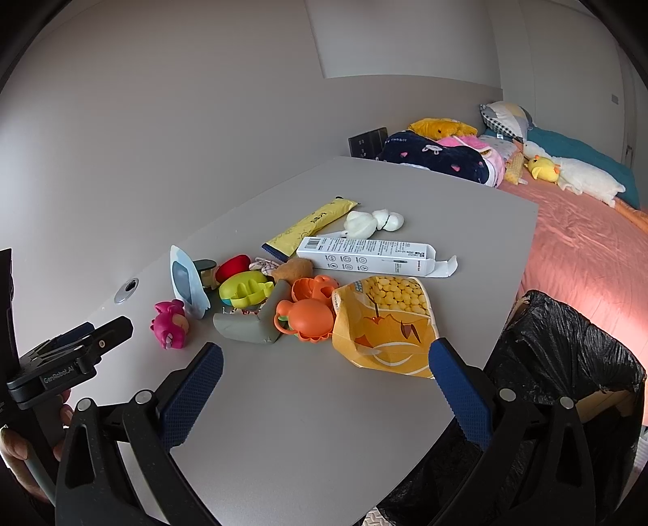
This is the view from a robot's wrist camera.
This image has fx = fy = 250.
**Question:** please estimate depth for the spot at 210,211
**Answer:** 44.5 centimeters

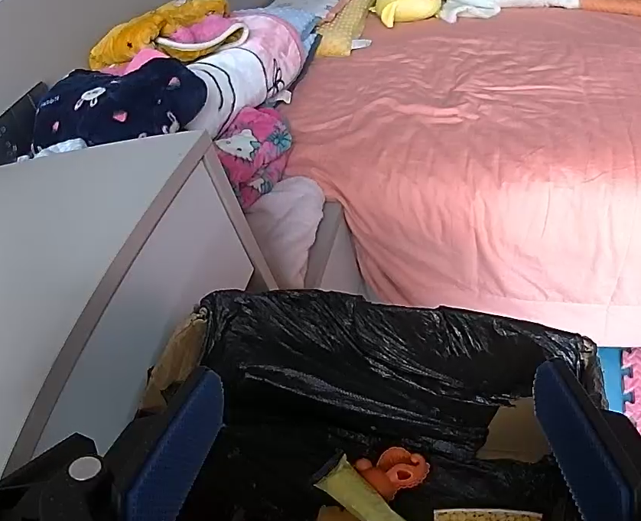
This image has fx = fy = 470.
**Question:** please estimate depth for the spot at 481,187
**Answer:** 73.2 centimeters

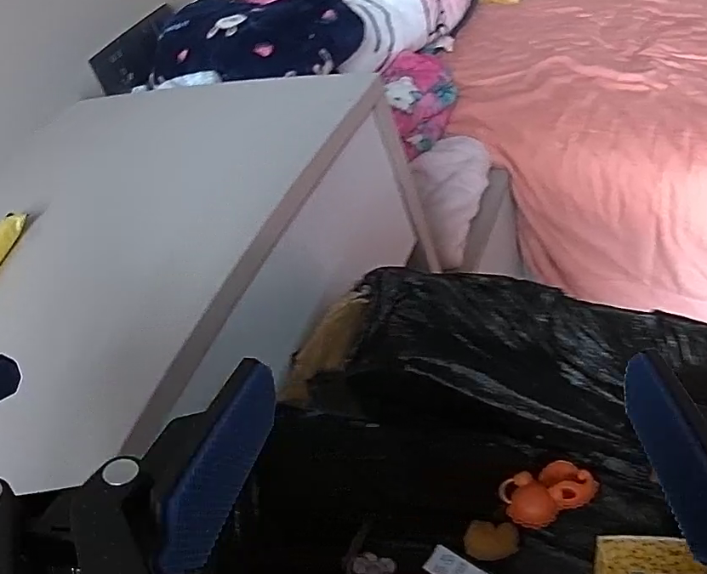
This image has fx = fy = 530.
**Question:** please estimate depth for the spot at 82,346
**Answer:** 28.9 centimeters

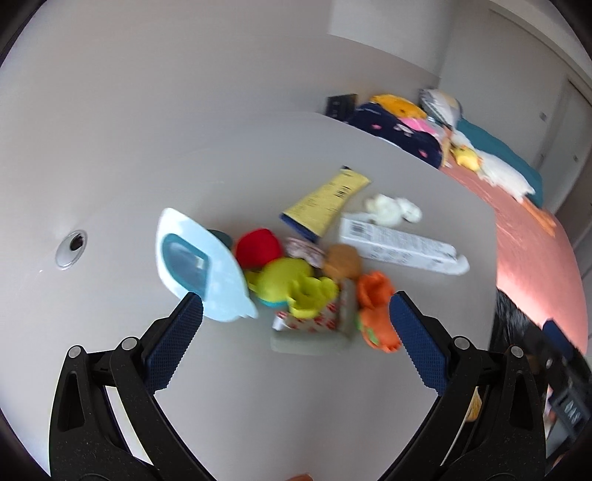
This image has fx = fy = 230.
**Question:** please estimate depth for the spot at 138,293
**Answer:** 17.3 centimeters

